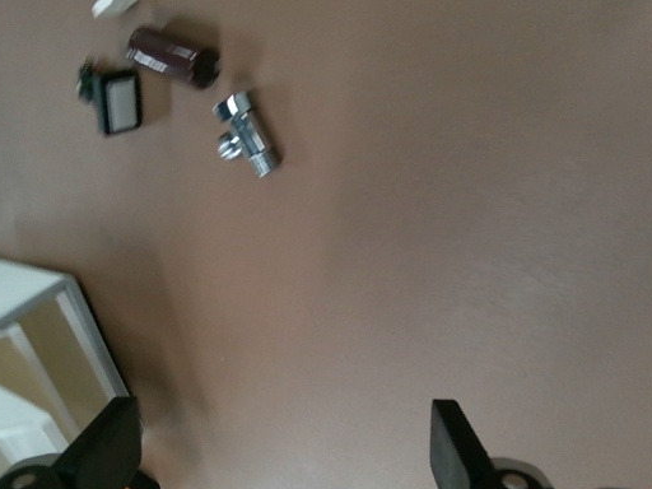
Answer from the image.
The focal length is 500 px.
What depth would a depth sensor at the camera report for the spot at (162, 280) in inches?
20.2 inches
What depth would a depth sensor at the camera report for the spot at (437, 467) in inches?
5.6 inches
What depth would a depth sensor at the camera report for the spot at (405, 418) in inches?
16.6 inches
